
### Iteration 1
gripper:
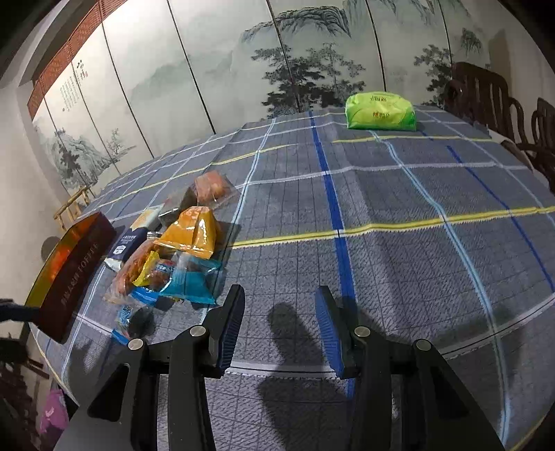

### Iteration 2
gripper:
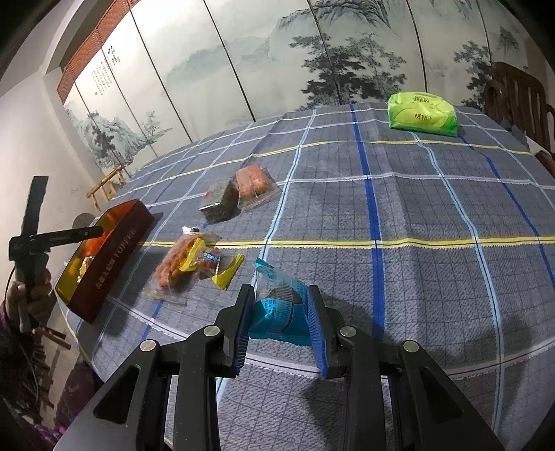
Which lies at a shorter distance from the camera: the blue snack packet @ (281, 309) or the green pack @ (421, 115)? The blue snack packet.
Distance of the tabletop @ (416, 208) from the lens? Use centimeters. 18.4cm.
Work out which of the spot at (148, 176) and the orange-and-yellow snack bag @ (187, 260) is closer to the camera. The orange-and-yellow snack bag @ (187, 260).
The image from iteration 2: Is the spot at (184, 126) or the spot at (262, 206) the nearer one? The spot at (262, 206).
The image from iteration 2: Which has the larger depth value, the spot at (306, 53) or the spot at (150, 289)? The spot at (306, 53).
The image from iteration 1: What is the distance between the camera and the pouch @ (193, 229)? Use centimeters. 18.7cm.
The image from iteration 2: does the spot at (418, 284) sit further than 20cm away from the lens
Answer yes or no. No.
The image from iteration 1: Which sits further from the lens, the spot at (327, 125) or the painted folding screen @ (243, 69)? The painted folding screen @ (243, 69).
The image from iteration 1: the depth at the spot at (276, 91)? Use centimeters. 89.8cm.
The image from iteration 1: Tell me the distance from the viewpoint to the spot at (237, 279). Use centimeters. 16.9cm.
